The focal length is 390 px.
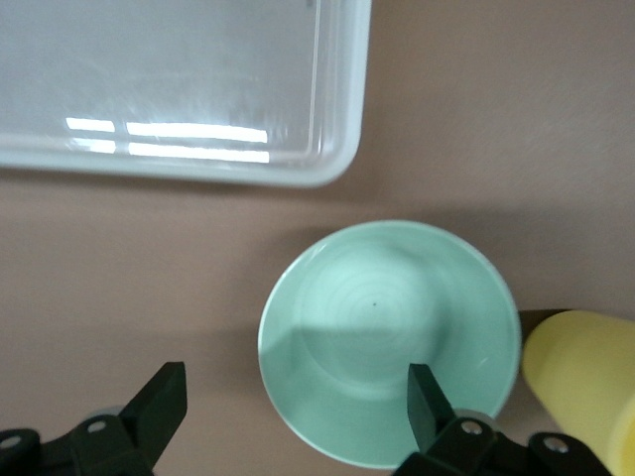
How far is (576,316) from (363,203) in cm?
12.8

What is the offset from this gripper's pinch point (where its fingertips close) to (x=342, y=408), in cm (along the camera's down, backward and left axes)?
(2.7, -4.1, -2.2)

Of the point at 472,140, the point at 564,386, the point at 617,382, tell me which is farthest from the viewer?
the point at 472,140

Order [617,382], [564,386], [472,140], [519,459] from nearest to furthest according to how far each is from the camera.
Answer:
[519,459]
[617,382]
[564,386]
[472,140]

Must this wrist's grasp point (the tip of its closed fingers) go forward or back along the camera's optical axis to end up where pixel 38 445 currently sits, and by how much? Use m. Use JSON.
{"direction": "back", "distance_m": 0.063}

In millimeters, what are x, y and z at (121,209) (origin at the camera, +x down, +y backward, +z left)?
(-18, -207, 108)

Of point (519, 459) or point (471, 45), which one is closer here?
point (519, 459)

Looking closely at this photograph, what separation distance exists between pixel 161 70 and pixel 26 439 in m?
0.172

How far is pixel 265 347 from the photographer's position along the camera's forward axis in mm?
183

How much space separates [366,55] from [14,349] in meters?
0.254

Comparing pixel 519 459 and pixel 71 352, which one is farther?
pixel 71 352

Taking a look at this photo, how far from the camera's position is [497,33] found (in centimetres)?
19.6

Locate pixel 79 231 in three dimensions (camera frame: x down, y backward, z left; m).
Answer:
(-0.006, -0.208, 0.132)

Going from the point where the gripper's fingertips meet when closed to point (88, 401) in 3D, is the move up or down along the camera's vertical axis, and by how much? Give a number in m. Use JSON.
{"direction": "down", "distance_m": 0.030}

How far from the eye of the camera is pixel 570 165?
206mm

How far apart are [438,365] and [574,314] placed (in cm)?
7.8

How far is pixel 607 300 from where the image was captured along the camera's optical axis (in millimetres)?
217

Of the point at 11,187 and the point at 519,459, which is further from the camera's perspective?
the point at 11,187

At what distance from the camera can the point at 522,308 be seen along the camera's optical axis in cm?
21.8

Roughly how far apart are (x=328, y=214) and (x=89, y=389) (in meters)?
0.171

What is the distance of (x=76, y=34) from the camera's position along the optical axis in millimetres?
196

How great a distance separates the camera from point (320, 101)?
0.662ft

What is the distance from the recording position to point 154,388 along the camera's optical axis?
128 millimetres

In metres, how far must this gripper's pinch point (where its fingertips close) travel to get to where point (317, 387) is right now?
0.046

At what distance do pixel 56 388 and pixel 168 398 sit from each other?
0.445 ft

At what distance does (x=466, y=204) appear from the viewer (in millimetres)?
209

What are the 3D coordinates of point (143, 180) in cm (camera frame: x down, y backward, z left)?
(-3.3, -20.5, 9.5)
